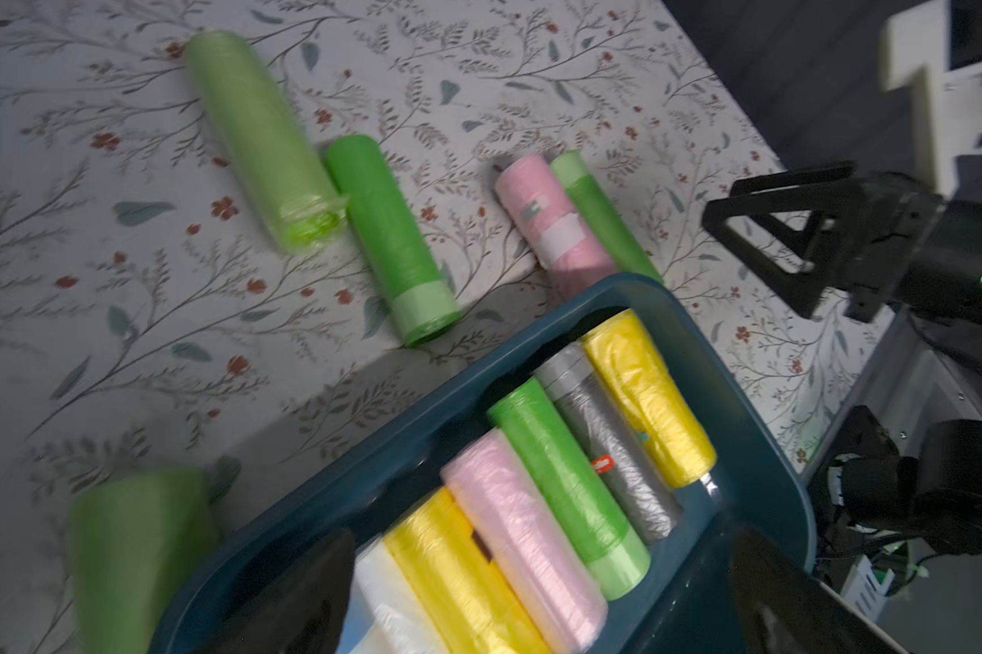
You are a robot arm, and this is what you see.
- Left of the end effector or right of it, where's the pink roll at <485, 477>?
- Left
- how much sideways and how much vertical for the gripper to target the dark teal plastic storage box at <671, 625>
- Right: 0.098 metres and down: 0.226 metres
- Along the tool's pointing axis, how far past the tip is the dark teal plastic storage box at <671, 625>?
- 0.099 metres
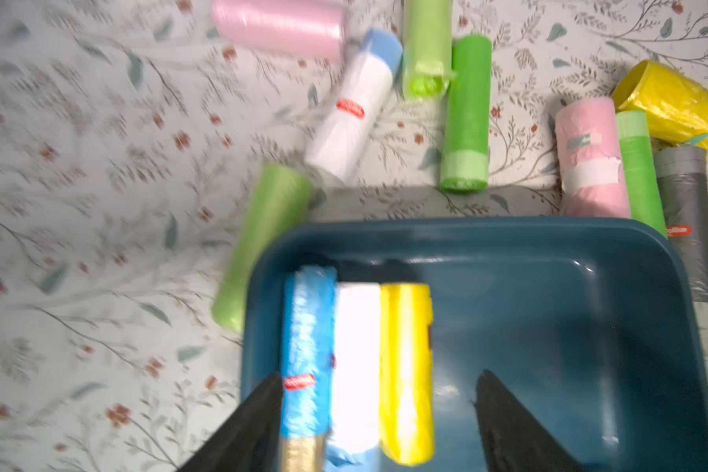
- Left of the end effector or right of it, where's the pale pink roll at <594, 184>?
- Right
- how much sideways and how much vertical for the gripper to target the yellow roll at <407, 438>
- Right: 0.023 metres and down: 0.132 metres
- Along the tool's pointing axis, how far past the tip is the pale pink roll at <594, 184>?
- 0.182 metres
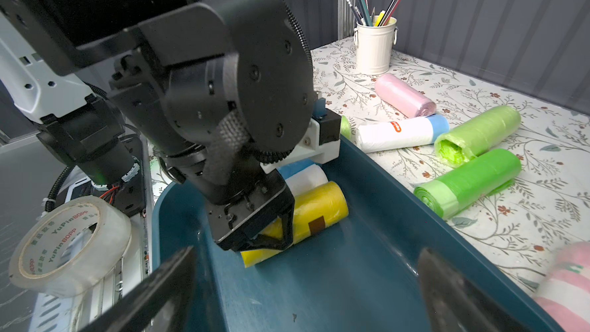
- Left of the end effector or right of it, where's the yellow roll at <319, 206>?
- Right
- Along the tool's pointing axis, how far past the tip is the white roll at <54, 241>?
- 0.131 metres
